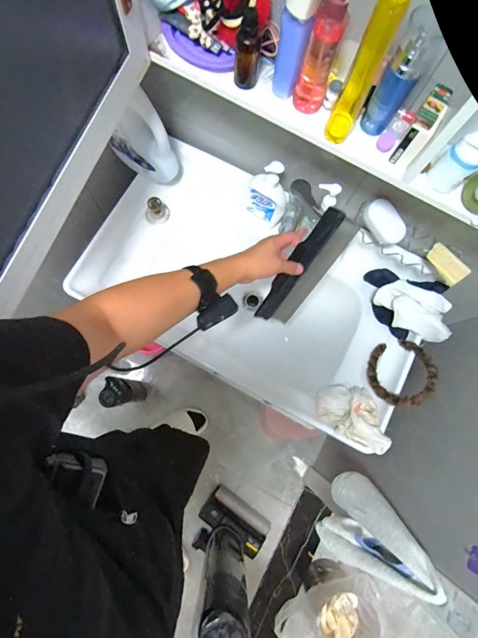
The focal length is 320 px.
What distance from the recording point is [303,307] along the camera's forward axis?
88.5 centimetres

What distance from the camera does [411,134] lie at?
0.437 meters

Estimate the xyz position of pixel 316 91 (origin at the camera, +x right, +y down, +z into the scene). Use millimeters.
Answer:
(114, -333, 476)

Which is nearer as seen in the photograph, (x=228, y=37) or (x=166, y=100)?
(x=228, y=37)

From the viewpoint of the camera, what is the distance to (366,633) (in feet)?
3.646

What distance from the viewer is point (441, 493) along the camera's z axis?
0.705 meters

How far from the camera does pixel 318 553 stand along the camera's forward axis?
134.2cm

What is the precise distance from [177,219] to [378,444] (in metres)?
0.718

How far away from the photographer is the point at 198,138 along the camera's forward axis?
2.683 feet

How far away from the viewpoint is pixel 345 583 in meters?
1.126

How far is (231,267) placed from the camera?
0.550 meters

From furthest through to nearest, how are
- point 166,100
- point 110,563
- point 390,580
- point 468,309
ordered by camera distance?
point 468,309 → point 166,100 → point 390,580 → point 110,563

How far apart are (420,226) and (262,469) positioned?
117.1cm

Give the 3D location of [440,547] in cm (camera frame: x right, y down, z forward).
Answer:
(38.9, 44.1, 62.7)

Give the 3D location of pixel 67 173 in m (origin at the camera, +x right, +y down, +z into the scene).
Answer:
(-0.224, -0.190, 0.424)

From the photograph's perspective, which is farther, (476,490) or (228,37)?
(476,490)

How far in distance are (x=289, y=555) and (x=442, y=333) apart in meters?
1.138

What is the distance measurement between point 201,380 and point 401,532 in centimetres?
96.7

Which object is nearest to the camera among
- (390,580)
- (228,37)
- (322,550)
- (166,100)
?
(228,37)

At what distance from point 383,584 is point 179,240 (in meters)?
1.612

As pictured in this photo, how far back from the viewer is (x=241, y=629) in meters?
0.735

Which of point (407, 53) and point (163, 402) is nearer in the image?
point (407, 53)

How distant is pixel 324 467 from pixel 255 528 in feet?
1.249
